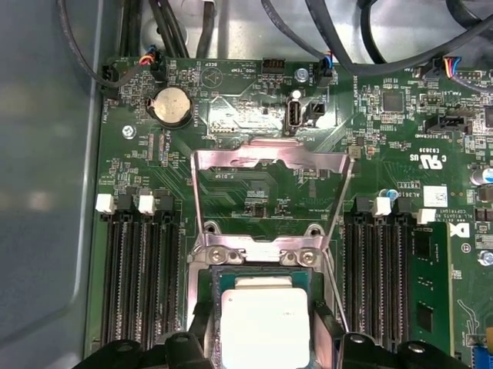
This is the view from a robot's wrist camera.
Operator: Taking depth into account, what's the distance between the circuit board near (379, 119) and the white sticker near (435, 197)? Roughly is fine. Tell me briefly.
Robot: roughly 5 cm
Operator: Guess how far the circuit board is from the lens. Roughly is fine. Tell me briefly.
Robot: Close to 17 cm.
